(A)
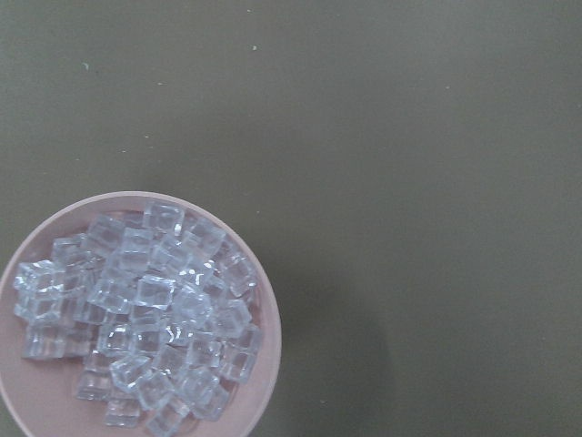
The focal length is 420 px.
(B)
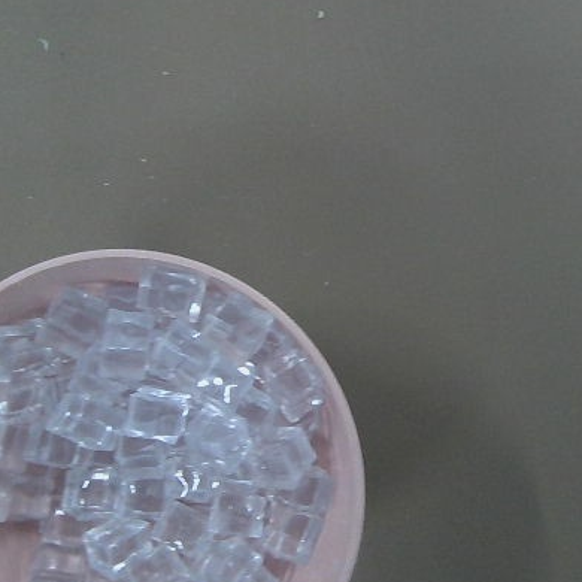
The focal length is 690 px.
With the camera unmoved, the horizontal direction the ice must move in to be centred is right.
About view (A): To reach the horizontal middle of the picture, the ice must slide right.
